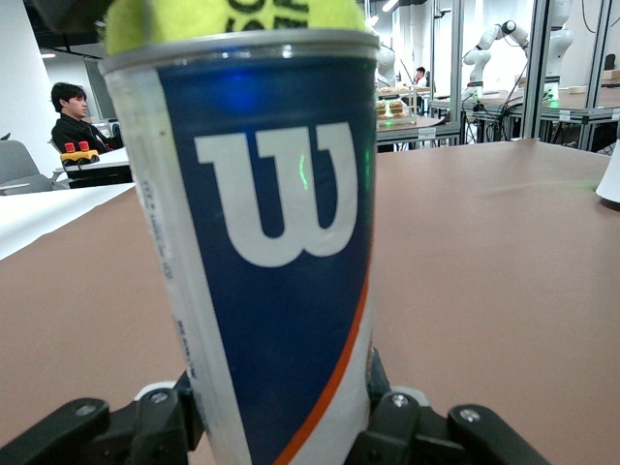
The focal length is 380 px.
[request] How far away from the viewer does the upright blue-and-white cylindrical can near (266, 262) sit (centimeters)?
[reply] 8.8cm or so.
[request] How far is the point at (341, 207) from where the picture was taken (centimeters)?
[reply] Its depth is about 9.1cm.
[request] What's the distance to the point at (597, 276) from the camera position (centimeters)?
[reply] 37.6cm, roughly.
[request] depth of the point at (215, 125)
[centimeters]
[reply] Its depth is about 7.7cm.
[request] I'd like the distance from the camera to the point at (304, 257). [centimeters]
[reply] Maybe 9.0cm.
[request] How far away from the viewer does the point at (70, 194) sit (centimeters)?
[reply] Looks like 107.3cm.
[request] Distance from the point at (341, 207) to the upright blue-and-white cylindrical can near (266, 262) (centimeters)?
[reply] It comes to 2.2cm.
